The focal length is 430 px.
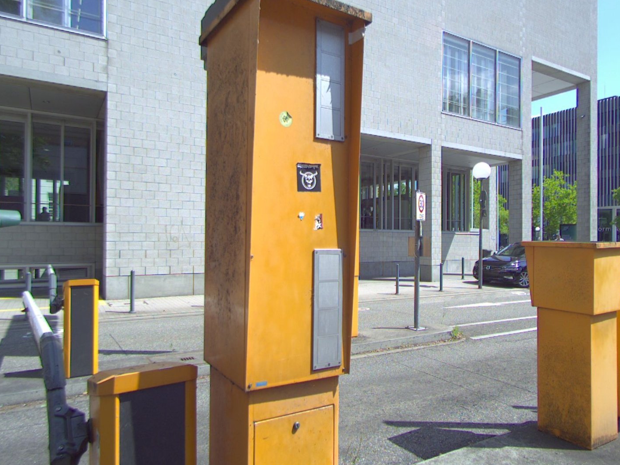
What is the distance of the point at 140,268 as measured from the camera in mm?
10498

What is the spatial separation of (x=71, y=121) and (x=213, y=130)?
1316 centimetres

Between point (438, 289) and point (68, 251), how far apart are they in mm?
10624

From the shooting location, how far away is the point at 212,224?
148 centimetres

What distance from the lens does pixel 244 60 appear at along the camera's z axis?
1.23 meters

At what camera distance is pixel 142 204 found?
34.5 feet

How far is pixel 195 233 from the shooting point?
65.2 inches

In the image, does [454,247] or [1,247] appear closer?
[1,247]

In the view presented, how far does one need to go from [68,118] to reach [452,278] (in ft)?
43.7

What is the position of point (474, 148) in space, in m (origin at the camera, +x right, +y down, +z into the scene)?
(6.43, -3.17, 17.21)

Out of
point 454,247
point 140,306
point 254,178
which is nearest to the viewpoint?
point 254,178

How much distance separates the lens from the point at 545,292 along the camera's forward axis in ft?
10.1

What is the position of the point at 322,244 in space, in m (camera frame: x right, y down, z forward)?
(0.17, 0.16, 6.17)

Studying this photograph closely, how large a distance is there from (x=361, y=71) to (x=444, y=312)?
27.1 ft

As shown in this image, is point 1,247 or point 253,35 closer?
point 253,35

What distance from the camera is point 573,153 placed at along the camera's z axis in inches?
867

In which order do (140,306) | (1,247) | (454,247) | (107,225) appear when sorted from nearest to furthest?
(140,306) < (107,225) < (1,247) < (454,247)

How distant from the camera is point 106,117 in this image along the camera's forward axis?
10.1 m

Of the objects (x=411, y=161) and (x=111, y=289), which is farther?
(x=411, y=161)

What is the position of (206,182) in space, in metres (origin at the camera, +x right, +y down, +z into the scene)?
(-0.34, -0.16, 1.43)

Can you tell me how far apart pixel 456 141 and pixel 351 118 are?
16309mm

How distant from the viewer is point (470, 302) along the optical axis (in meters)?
10.2

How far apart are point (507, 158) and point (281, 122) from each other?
1979 cm
